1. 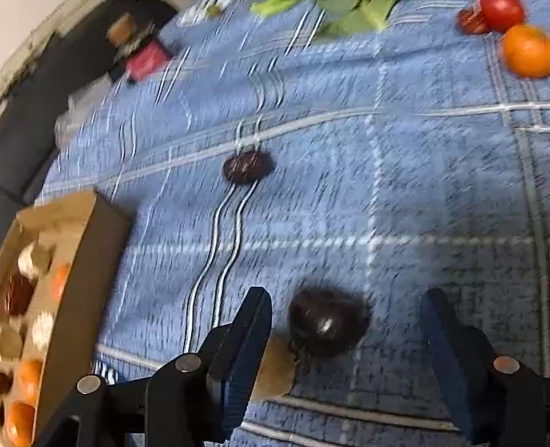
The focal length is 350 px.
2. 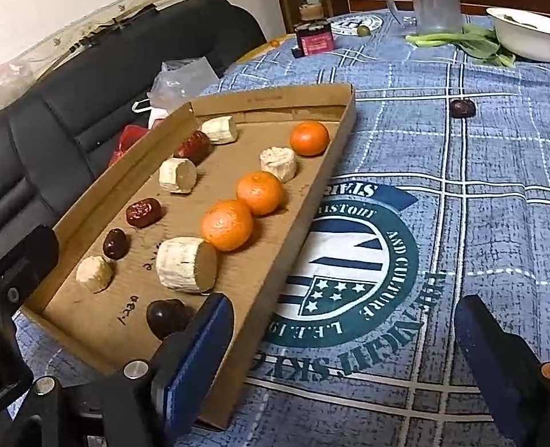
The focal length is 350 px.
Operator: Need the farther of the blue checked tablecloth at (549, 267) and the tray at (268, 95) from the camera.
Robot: The tray, it's more distant.
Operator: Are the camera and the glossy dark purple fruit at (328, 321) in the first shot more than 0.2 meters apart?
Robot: No
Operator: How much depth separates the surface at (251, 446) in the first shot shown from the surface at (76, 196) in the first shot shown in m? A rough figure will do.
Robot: Roughly 0.11 meters.
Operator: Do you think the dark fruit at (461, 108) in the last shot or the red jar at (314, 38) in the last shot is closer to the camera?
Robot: The nearer one is the dark fruit.
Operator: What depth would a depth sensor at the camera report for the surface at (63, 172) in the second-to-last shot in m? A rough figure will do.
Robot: Depth: 0.37 meters.
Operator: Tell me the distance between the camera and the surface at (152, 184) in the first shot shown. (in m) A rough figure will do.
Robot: The surface at (152, 184) in the first shot shown sits about 0.26 meters away.
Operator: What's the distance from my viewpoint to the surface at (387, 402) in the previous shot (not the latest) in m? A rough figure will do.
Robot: Roughly 0.11 meters from the viewpoint.
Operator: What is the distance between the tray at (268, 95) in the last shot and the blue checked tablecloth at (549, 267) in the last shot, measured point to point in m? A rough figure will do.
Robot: Around 0.31 meters.
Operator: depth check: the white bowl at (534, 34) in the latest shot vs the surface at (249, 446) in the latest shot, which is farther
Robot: I think the white bowl at (534, 34) in the latest shot.
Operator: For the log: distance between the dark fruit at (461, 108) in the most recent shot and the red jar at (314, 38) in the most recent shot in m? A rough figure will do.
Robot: 0.29 meters or so.
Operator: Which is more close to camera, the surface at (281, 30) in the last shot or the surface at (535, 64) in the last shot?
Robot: The closer one is the surface at (535, 64) in the last shot.
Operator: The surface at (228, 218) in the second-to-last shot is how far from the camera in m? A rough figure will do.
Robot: Depth: 0.19 meters.
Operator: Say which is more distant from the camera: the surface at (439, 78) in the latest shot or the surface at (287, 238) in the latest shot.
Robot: The surface at (439, 78) in the latest shot is the farther one.
